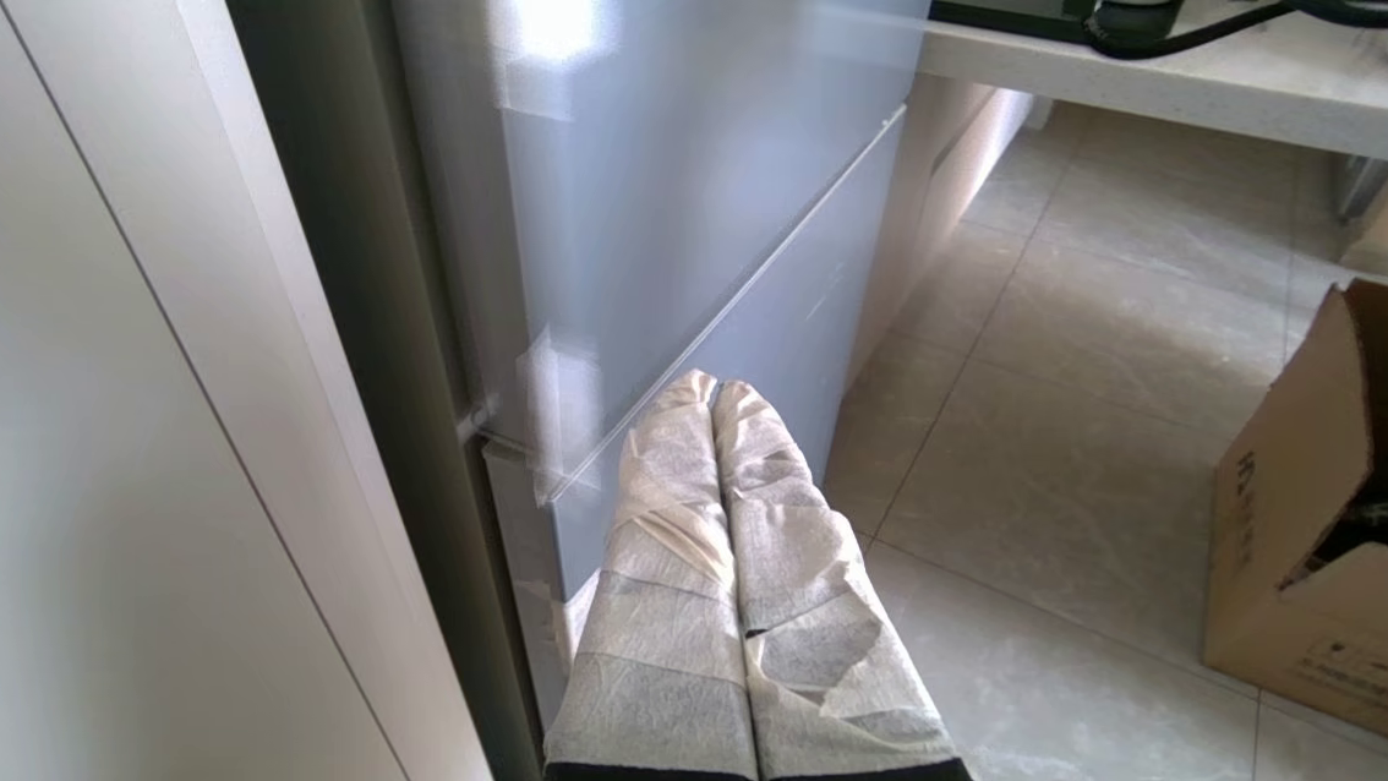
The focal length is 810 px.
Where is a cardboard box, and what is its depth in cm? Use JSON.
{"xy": [1320, 525], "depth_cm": 103.3}
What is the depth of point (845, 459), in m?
1.57
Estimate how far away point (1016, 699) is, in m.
1.22
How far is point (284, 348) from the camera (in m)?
0.35
